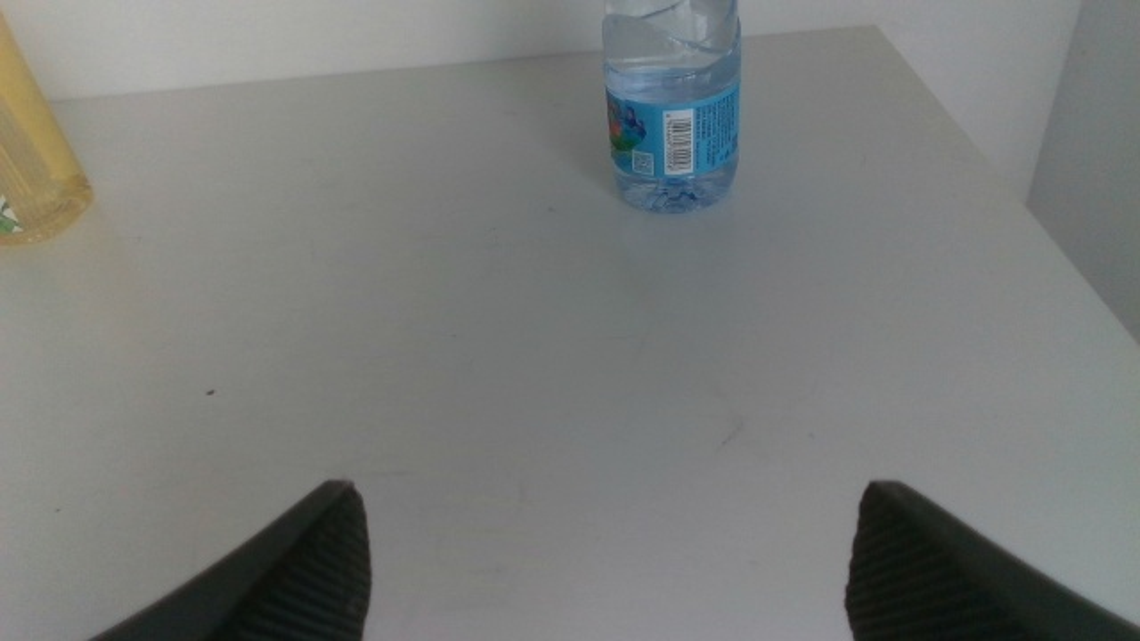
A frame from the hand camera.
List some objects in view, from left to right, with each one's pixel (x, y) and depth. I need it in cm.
1. yellow bottle: [43, 187], 45.6 cm
2. clear plastic water bottle: [672, 68], 36.2 cm

